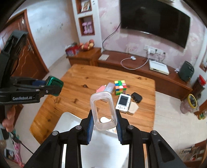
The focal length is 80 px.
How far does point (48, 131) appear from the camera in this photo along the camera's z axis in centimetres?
28.5

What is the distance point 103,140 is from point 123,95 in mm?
227

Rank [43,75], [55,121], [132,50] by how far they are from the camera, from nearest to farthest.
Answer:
[55,121]
[132,50]
[43,75]

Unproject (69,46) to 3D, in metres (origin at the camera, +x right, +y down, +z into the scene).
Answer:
(-0.517, -0.583, 1.046)

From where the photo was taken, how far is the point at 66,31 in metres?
1.880

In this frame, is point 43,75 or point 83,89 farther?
point 43,75

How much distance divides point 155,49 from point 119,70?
0.705m

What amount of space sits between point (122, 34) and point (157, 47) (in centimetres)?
57.8

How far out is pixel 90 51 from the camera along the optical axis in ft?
3.927

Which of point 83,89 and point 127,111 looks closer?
point 127,111

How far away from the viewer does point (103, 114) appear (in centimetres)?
34.5

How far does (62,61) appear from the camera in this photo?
2084 mm

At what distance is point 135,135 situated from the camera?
2.26 inches

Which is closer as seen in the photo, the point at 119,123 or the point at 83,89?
the point at 119,123

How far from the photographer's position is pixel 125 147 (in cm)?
23.4

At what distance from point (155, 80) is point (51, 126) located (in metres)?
1.241

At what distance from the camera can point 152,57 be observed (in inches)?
43.83

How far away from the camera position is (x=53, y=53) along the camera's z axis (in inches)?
70.98

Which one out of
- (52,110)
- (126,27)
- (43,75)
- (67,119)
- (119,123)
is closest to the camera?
(119,123)

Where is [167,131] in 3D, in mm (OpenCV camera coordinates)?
(872, 611, 686)

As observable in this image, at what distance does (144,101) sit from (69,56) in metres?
1.206

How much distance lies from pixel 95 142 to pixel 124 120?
0.866 ft

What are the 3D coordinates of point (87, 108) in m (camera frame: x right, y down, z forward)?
(-0.080, 0.116, 0.372)
